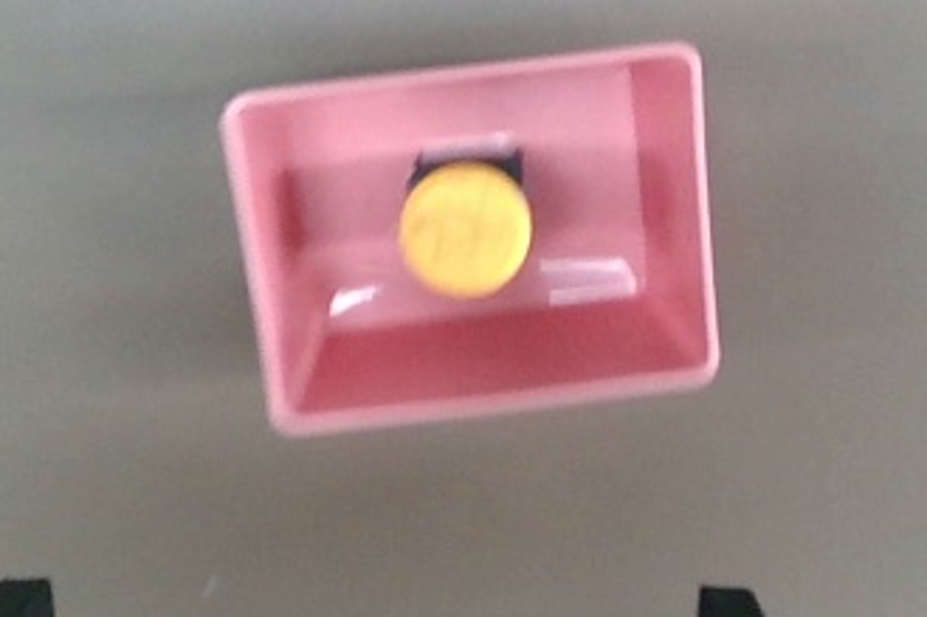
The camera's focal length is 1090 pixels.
Question: Could you check which is nearer to the camera, the pink box or the yellow button?
Answer: yellow button

Question: Teleop here, how wide is the yellow button so I can set the jaws in cm? Just the number.
Answer: 3.9

